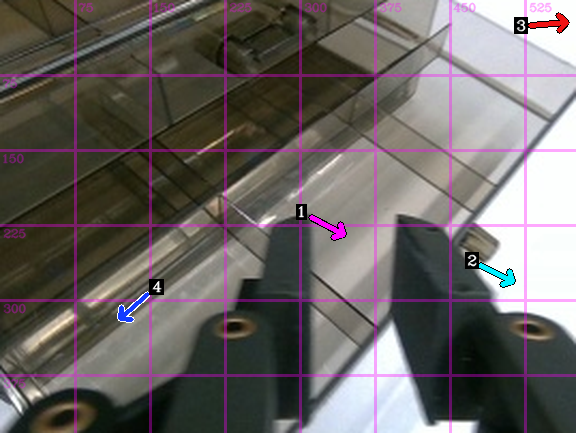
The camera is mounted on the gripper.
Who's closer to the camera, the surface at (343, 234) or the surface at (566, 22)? surface at (343, 234)
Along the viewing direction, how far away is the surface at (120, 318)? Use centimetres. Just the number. 18.2
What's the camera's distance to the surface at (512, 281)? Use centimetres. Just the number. 19.4
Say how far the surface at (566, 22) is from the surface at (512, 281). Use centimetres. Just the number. 23.4
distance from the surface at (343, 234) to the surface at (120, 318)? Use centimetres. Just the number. 9.9
